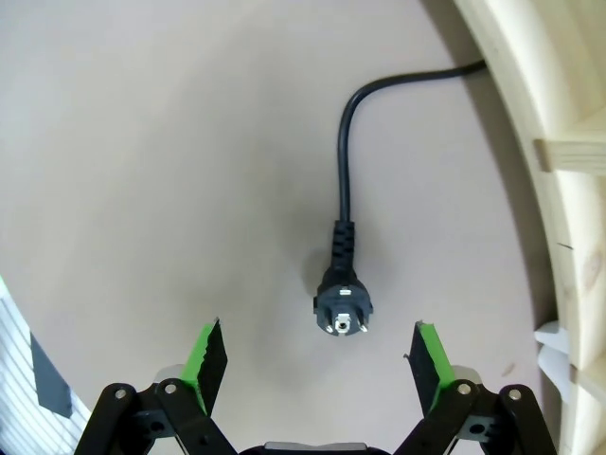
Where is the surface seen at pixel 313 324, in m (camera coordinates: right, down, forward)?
(0.008, 0.063, 0.237)

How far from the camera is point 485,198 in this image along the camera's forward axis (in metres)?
0.23

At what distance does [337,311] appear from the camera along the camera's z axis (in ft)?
0.65

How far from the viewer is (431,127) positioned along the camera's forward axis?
0.707 ft

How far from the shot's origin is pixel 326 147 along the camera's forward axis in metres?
0.21

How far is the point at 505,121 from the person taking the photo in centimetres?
21.8

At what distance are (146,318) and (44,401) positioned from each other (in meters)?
0.37

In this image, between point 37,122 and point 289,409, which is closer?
point 37,122

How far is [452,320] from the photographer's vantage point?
0.25 meters

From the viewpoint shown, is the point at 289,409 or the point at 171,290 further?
the point at 289,409

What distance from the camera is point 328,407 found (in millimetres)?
254

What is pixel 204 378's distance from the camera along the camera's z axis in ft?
0.36

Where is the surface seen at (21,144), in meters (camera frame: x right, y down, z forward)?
(-0.215, -0.069, 0.191)

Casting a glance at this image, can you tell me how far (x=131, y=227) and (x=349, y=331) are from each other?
0.521 ft

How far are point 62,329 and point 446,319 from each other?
0.31 m

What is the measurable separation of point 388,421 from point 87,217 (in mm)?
292

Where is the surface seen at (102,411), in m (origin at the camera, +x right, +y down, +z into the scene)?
(-0.058, 0.051, 0.078)

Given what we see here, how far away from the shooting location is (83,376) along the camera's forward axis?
22.9 centimetres

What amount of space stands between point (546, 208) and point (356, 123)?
0.14 metres

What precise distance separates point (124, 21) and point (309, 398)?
1.034 ft

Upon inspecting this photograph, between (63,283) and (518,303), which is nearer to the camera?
(63,283)
